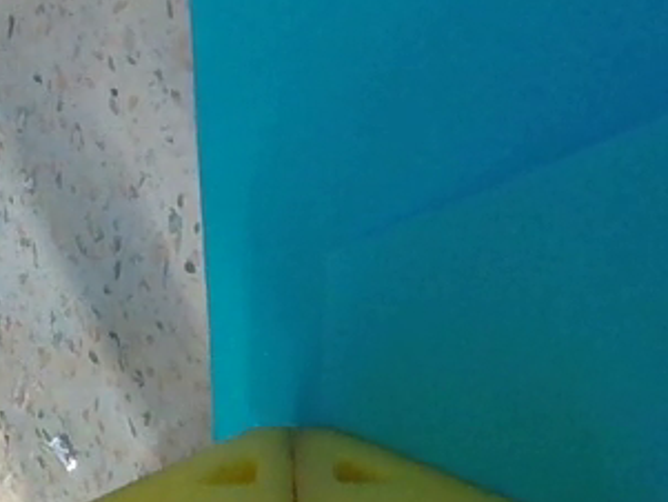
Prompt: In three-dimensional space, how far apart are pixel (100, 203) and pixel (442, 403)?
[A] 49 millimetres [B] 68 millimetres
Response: [B]

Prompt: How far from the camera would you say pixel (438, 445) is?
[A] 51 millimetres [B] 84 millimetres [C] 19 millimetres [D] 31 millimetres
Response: [B]

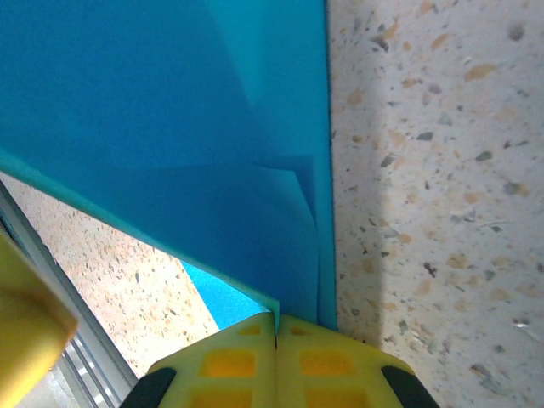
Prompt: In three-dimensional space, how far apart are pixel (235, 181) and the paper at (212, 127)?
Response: 14 millimetres.

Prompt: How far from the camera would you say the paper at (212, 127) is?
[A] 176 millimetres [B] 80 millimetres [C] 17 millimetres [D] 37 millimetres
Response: [B]

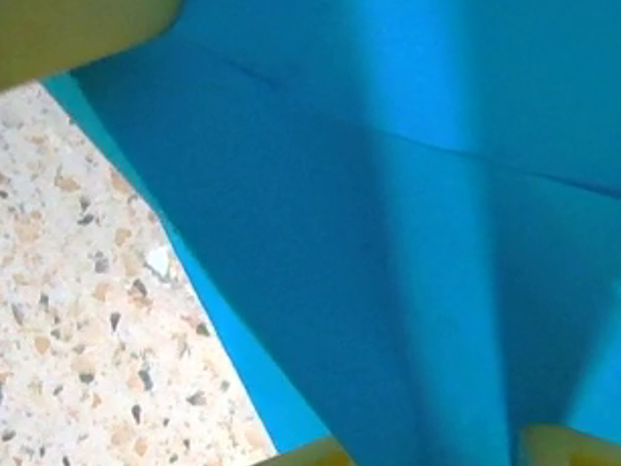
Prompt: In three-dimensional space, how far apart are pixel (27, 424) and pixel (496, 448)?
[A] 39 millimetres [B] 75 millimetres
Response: [B]

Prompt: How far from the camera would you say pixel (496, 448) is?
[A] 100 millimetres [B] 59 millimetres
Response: [A]

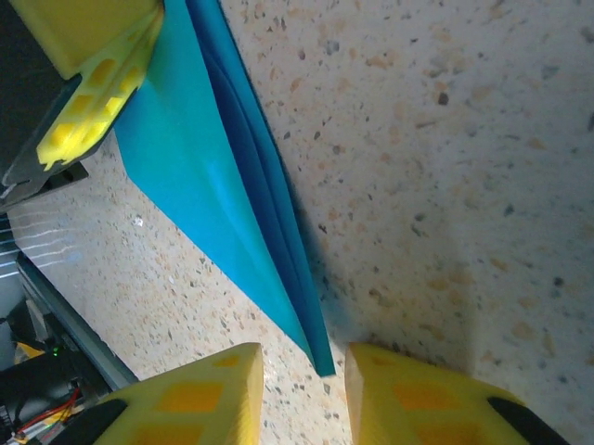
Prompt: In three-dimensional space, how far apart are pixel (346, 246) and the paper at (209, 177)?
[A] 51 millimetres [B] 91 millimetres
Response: [A]

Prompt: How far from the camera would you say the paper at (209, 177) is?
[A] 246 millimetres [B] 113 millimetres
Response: [B]

